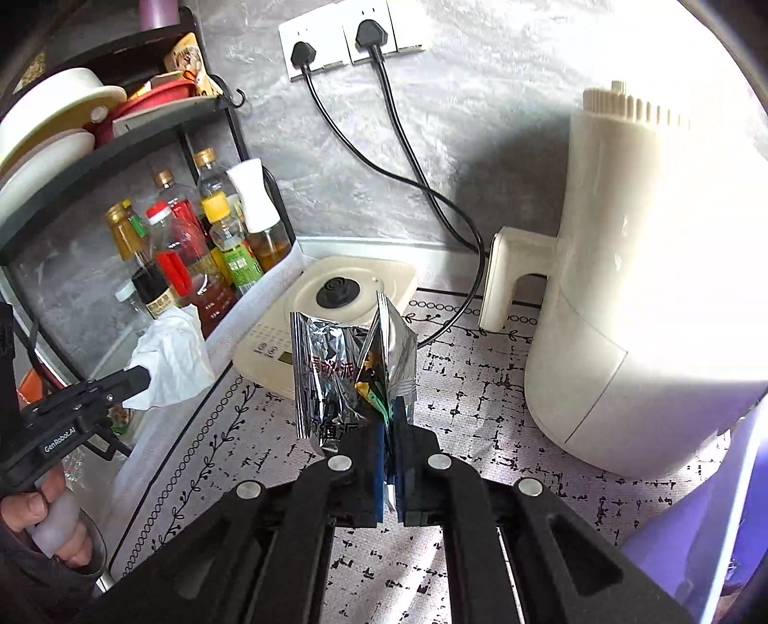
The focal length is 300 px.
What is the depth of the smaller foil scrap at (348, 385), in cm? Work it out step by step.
True size ≈ 5.5 cm
Opposite edges: (295, 389), (415, 382)
Apparent size = sqrt((415 - 295)^2 + (389 - 382)^2) = 120 px
Depth = focal length * true size / apparent size = 300 * 5.5 / 120 = 13.8 cm
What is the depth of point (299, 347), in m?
0.131
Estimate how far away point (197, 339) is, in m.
0.167
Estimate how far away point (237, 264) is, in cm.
36.9
